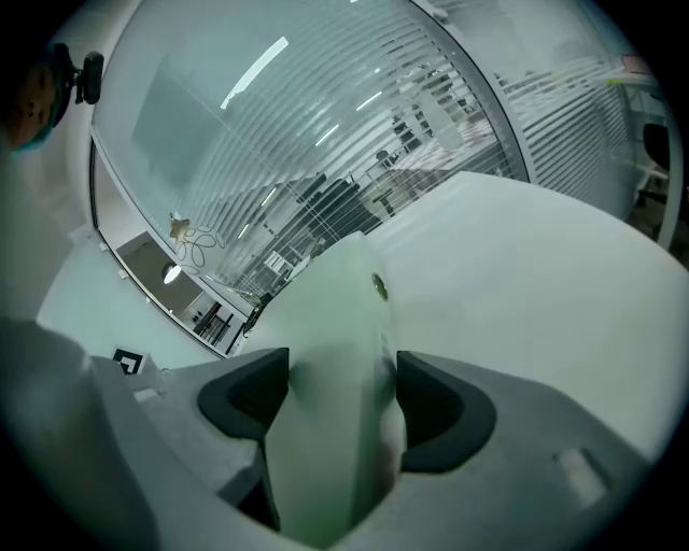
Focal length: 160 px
**Judging by depth only, is point column 314, row 178 nearer to the viewer than point column 407, row 244? Reply YES or NO.**
NO

**How much distance separates the camera from point column 291, row 391? Round it.**
about 8 cm

**what is distance between point column 407, row 244 and point column 469, row 165
Round it.**
about 29 cm

**point column 434, row 227 or point column 476, row 263 nearer to camera**
point column 476, row 263

**For this image, is the camera closer to point column 267, row 235 or not, when compared with point column 469, row 165? Reply YES or NO.**
NO

**Find the real distance, not the image one, between point column 434, row 227 and point column 291, row 391. Round it.**
about 24 cm

